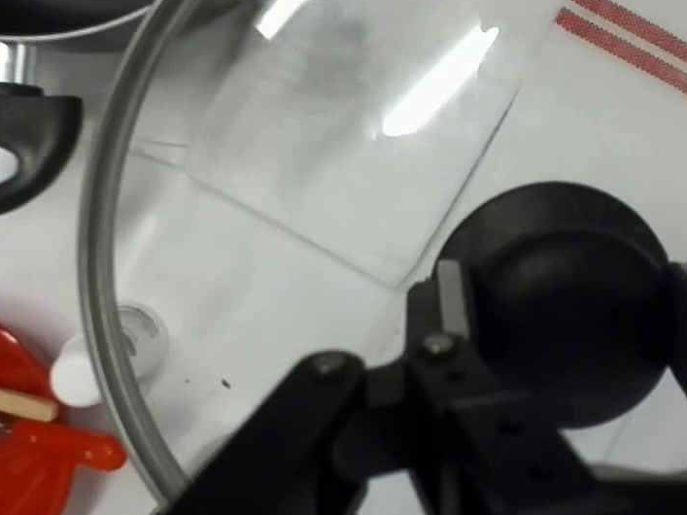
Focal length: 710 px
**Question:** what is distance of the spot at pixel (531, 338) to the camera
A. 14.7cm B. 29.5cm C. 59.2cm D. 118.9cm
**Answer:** A

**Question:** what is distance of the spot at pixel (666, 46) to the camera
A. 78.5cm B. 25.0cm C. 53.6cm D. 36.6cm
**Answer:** D

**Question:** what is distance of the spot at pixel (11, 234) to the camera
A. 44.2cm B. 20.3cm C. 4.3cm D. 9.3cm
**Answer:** A

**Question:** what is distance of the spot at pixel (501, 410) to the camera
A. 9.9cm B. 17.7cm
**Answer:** A

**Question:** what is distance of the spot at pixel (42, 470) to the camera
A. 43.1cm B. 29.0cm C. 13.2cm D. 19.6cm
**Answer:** A

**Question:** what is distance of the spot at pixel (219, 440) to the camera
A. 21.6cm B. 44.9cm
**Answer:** B

